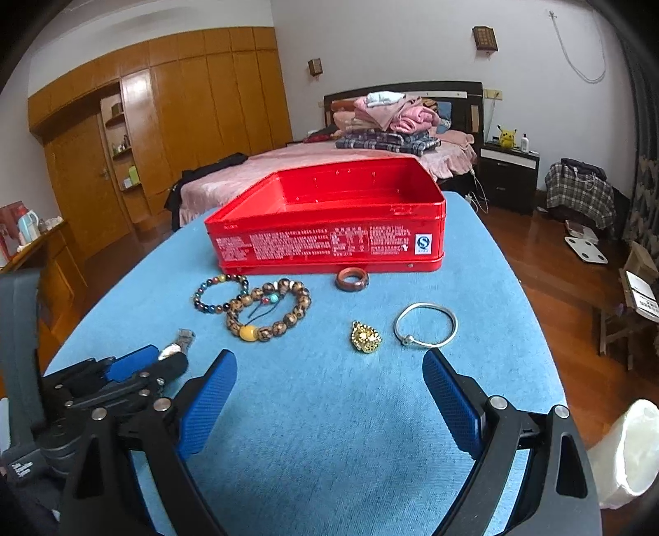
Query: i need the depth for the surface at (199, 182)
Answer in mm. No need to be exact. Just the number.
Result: 1337
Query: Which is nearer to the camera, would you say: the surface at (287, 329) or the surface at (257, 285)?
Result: surface at (287, 329)
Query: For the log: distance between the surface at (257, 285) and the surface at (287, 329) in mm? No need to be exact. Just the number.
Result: 76
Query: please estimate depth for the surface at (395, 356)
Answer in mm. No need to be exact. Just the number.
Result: 159
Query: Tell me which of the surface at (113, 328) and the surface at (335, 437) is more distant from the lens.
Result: surface at (113, 328)
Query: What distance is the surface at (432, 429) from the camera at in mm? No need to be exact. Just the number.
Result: 113
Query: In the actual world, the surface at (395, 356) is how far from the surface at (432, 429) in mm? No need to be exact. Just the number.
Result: 57
